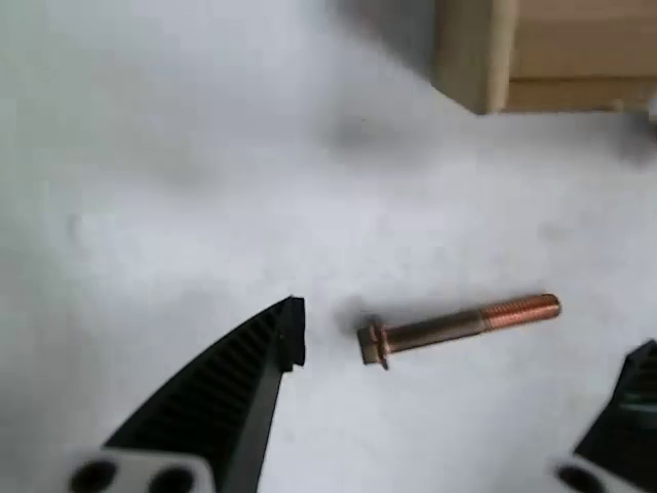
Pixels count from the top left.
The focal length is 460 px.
Camera-to-surface at <403, 473> range? In cm, please.
Answer: 21.7cm.
Camera-to-surface at <127, 123> range? In cm, please.
Answer: 15.9cm.
Camera-to-surface at <109, 405> range? In cm, please.
Answer: 20.5cm.
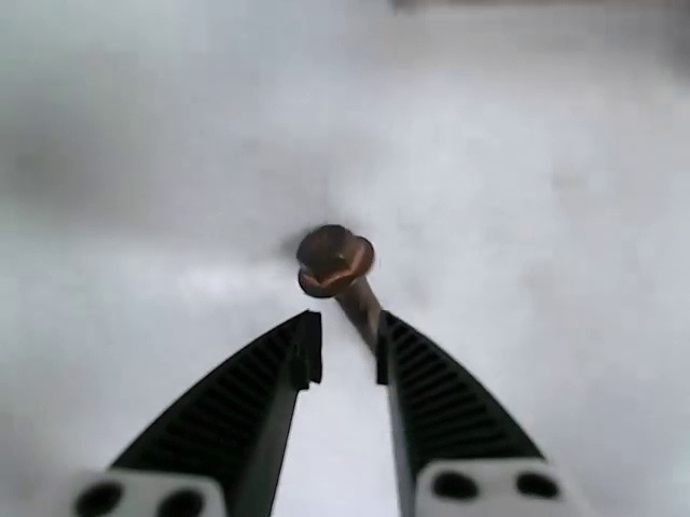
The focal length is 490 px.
Camera-to-surface at <157, 150> range? In cm, please.
Answer: 13.5cm.
Camera-to-surface at <179, 430> range? In cm, please.
Answer: 9.2cm.
Camera-to-surface at <67, 99> range? In cm, please.
Answer: 12.7cm.
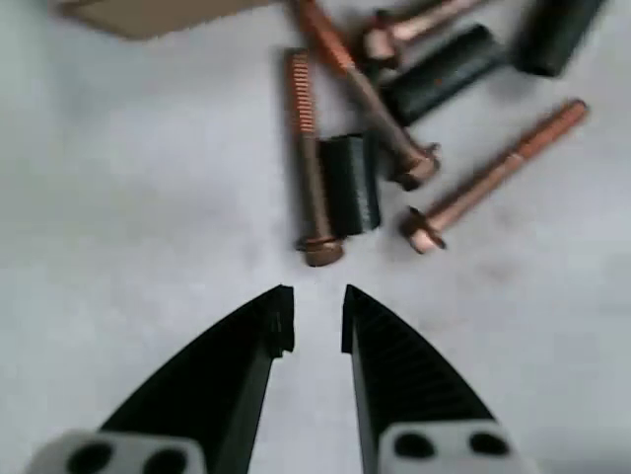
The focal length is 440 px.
Camera-to-surface at <150, 41> range? In cm, please.
Answer: 16.0cm.
Camera-to-surface at <146, 278> range? In cm, please.
Answer: 18.1cm.
Camera-to-surface at <138, 145> range? In cm, please.
Answer: 16.9cm.
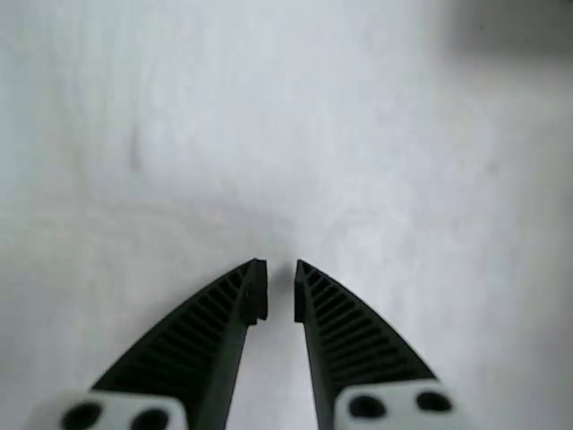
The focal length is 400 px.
Camera-to-surface at <275, 117> range? In cm, please.
Answer: 15.0cm.
Camera-to-surface at <379, 170> range? In cm, please.
Answer: 15.7cm.
Camera-to-surface at <488, 314> range? In cm, please.
Answer: 16.6cm.
